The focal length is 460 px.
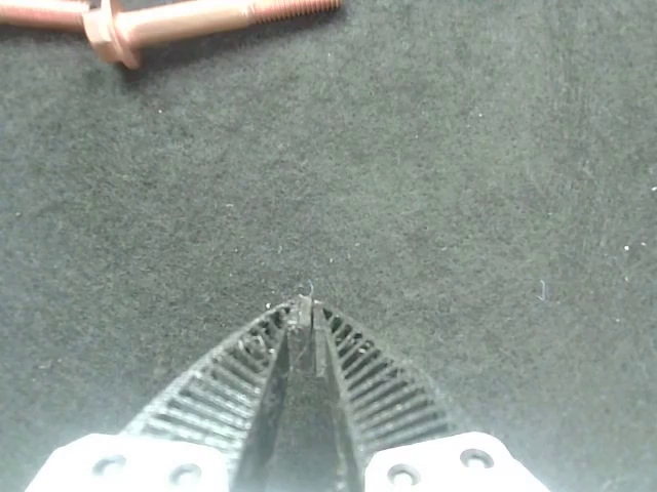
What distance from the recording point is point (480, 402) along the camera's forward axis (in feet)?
0.436

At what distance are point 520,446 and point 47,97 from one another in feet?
0.588

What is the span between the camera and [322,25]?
0.147 m

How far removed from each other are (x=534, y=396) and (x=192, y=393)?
0.094m

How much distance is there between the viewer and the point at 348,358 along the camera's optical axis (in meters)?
0.107

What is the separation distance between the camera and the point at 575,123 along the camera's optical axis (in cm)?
13.8

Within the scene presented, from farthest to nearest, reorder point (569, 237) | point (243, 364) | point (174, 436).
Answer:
point (569, 237) → point (243, 364) → point (174, 436)

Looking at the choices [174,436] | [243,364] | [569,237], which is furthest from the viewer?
[569,237]

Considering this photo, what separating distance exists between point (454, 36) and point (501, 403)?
0.359ft

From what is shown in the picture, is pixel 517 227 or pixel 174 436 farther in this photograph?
pixel 517 227

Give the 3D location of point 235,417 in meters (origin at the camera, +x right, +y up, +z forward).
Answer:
(-0.017, -0.034, 0.088)

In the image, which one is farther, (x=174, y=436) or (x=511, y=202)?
(x=511, y=202)

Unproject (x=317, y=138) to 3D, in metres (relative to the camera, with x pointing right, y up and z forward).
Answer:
(-0.002, 0.031, 0.143)

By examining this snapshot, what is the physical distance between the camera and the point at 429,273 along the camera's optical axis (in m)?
0.137

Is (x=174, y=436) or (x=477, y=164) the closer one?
(x=174, y=436)

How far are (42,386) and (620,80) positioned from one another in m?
0.196

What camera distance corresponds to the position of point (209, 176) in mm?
145

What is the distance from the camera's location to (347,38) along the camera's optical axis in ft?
0.478

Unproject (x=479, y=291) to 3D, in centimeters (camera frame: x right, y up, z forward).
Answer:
(4.5, -1.5, 13.6)

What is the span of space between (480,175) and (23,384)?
0.153 metres

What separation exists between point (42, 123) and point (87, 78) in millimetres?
21

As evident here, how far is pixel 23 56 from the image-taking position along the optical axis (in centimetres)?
15.4

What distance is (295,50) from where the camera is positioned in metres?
0.147
